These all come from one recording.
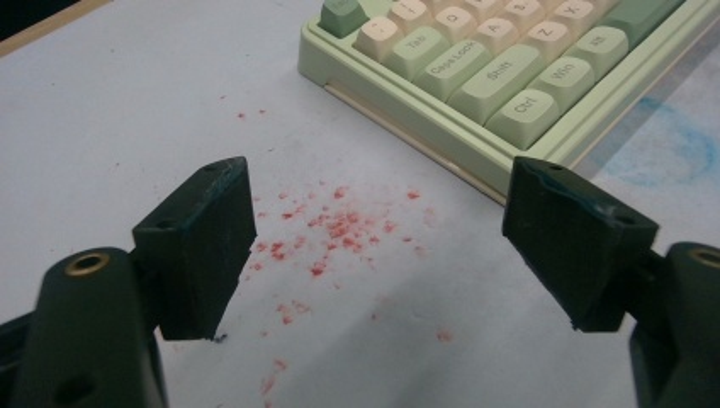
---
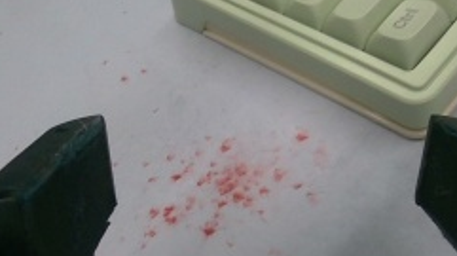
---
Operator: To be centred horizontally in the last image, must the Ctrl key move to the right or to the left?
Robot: left
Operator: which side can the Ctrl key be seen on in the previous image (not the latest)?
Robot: right
